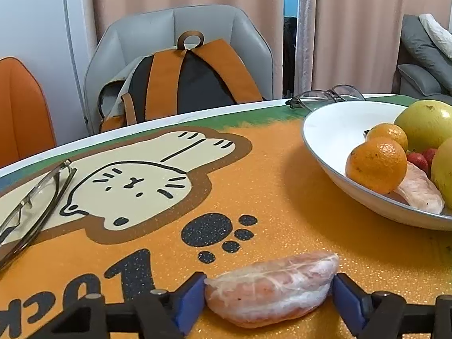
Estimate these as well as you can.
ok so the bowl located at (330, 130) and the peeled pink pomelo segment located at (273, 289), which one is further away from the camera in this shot the bowl
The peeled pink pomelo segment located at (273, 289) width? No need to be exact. 3 centimeters
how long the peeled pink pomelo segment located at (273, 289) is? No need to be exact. 7 centimeters
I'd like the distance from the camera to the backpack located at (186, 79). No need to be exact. 57 centimeters
